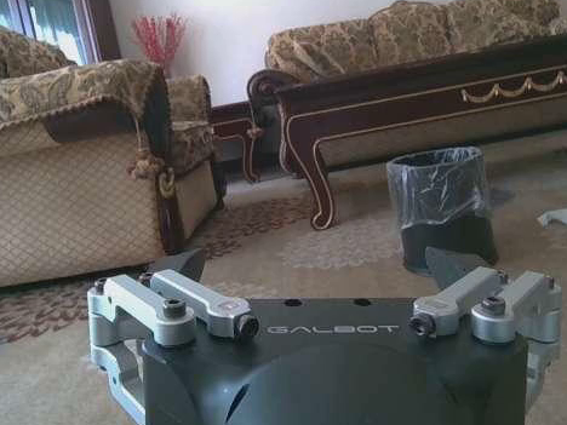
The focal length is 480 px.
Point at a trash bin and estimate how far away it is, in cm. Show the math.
Position in the image: (440, 193)
Edges: (397, 217), (488, 202)
Size in pixels = √((488 - 397)² + (217 - 202)²) = 92 px
Real size ≈ 20.2 cm
Distance from the camera = focal length × real size / size in pixels = 480 × 20.2 / 92 = 105.4 cm
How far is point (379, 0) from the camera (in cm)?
362.5
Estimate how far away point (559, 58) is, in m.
1.588
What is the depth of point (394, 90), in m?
1.613
